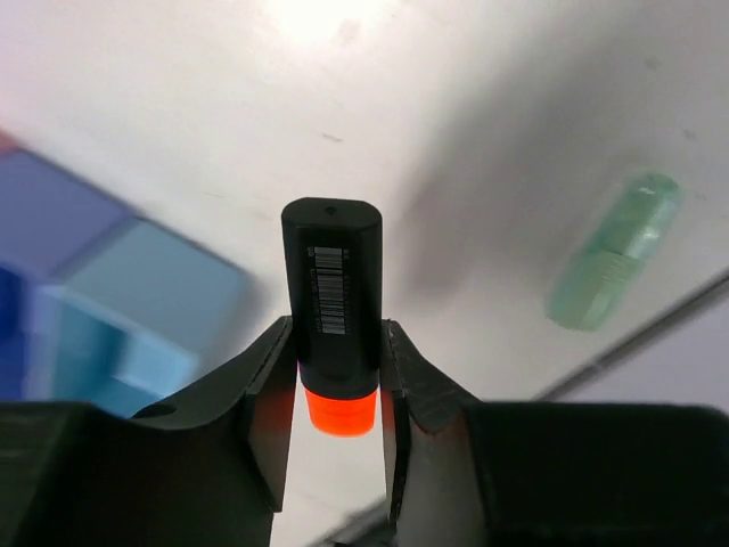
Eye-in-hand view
What distance separates the surface at <169, 433> from the camera?
4.7 centimeters
Ranking the surface at <31, 182> and the surface at <650, 73> by distance from the camera, which comes out farther?
The surface at <31, 182>
Find out if the surface at <638, 122> is farther than 9 centimeters from the camera
Yep
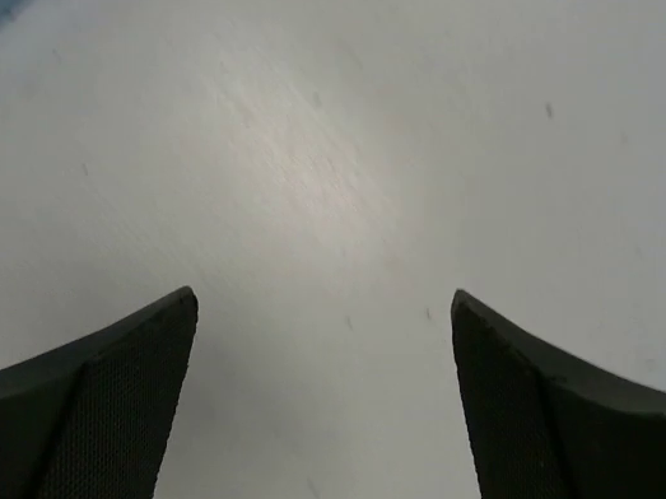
What distance separates the surface at <335, 204> from the camera?
36.3 centimeters
Ranking the surface at <91, 397> and the surface at <237, 315> by distance from the camera, which comes out farther?
The surface at <237, 315>
Find out if the surface at <87, 166> is farther than 40 centimeters from the camera
Nope
